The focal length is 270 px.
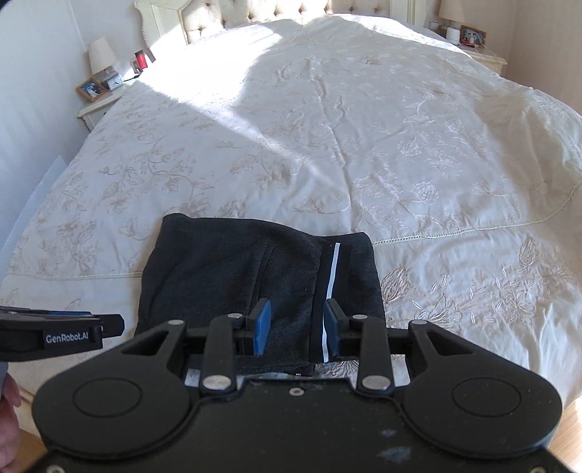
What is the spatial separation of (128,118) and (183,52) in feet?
2.523

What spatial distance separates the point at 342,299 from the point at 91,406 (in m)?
0.311

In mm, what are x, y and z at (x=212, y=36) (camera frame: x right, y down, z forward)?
(-518, -1285, 1214)

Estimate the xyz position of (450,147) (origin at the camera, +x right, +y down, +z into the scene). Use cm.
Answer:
(32.6, -22.0, 49.3)

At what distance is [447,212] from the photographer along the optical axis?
404mm

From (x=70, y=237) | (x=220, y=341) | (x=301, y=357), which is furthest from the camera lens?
(x=70, y=237)

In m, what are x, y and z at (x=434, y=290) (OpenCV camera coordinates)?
(0.183, 0.053, 0.336)

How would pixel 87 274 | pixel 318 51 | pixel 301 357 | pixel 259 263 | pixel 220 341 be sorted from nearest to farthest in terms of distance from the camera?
pixel 220 341 → pixel 301 357 → pixel 259 263 → pixel 87 274 → pixel 318 51

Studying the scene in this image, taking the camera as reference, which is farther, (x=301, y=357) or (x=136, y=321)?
(x=136, y=321)

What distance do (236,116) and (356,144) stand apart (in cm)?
32.8

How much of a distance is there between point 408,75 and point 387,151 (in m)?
0.459

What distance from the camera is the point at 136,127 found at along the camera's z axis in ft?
2.282

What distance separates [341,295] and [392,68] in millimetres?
821

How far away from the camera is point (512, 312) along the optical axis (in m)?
0.298

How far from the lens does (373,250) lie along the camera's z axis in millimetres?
369

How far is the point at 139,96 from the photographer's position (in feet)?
2.934

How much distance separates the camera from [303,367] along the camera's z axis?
0.295 m

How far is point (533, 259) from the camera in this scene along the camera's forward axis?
33.2 cm

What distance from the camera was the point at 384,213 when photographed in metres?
0.412

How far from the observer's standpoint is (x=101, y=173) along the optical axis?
576 millimetres

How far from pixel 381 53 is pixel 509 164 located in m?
0.697

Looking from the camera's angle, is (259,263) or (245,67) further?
(245,67)
